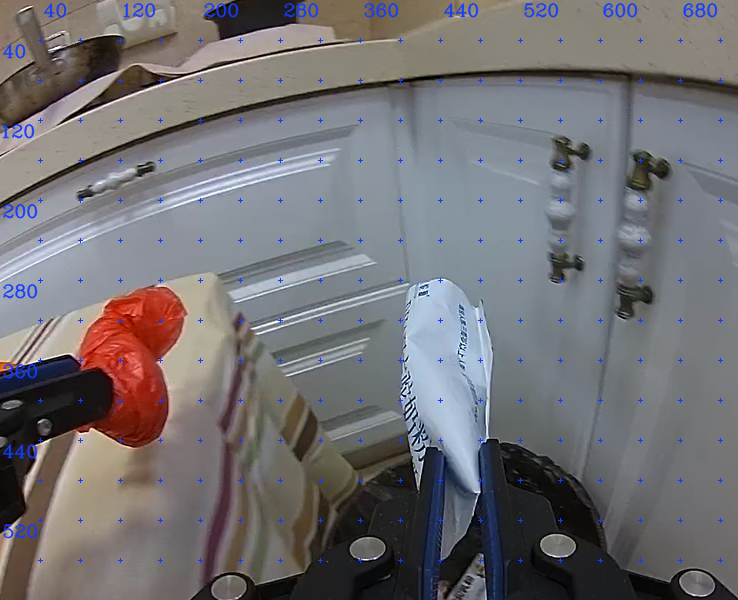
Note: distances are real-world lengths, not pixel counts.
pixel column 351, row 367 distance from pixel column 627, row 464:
50.3 cm
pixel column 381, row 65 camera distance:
55.1 cm
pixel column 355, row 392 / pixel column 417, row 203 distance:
34.3 cm
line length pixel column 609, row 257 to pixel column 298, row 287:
47.2 cm
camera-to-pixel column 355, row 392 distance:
78.7 cm
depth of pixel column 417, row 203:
67.1 cm
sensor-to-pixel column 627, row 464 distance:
33.5 cm
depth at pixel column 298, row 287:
68.0 cm
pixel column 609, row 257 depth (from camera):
30.6 cm
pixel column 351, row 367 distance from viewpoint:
76.5 cm
